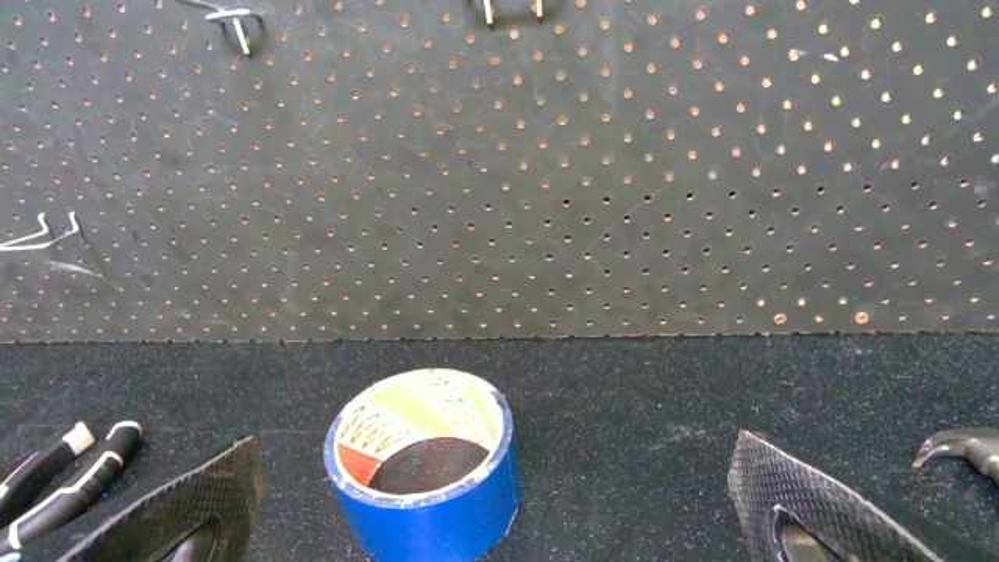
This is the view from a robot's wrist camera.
Input: Should the hand be moved left or right to match up with the blue tape roll at x=442, y=525?
Output: Left
Input: Is the pliers at x=25, y=523 less than 9 inches away from the gripper tips or not?
Output: No
Input: Looking at the image, is the pegboard at x=640, y=166 situated on the gripper's left or right?
Output: Right
